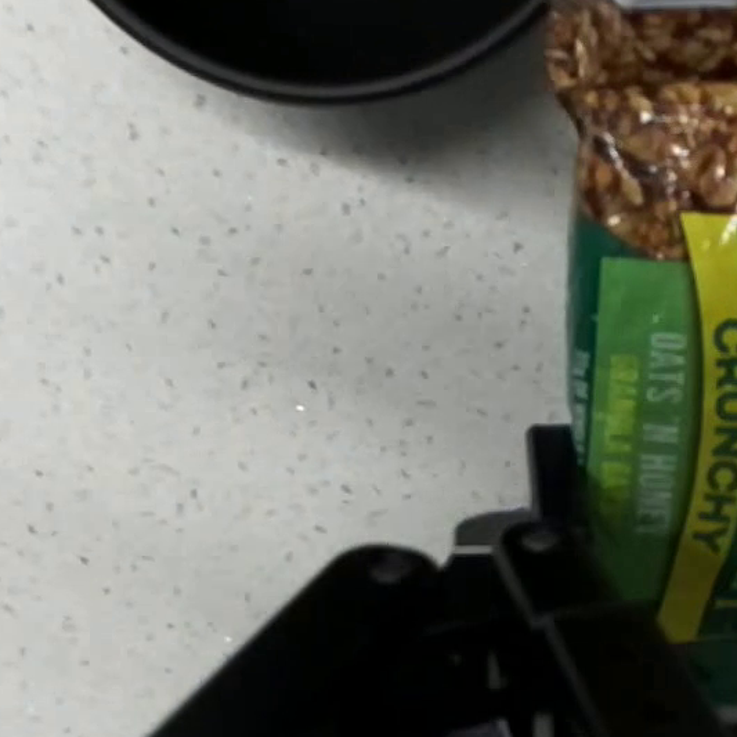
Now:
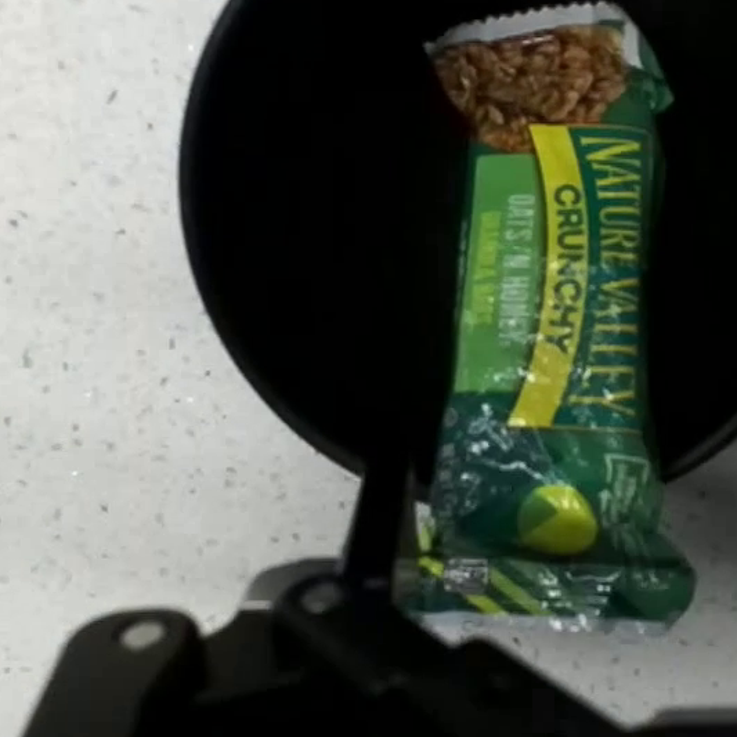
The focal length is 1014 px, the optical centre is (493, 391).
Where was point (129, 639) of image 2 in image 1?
on the gripper
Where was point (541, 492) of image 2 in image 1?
moved
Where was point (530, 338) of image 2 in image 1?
moved
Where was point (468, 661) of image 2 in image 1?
on the gripper
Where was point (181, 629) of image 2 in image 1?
on the gripper
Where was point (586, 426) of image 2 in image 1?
moved
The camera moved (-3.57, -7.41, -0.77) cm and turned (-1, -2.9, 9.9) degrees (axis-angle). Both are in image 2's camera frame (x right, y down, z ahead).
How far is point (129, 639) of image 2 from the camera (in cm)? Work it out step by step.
Same point in image 1: it moves with the camera, so can't triangulate
Depth by eye ≈ 10.7 cm
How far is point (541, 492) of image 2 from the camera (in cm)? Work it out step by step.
Same point in image 1: it moved, so can't triangulate
Depth by eye ≈ 18.0 cm
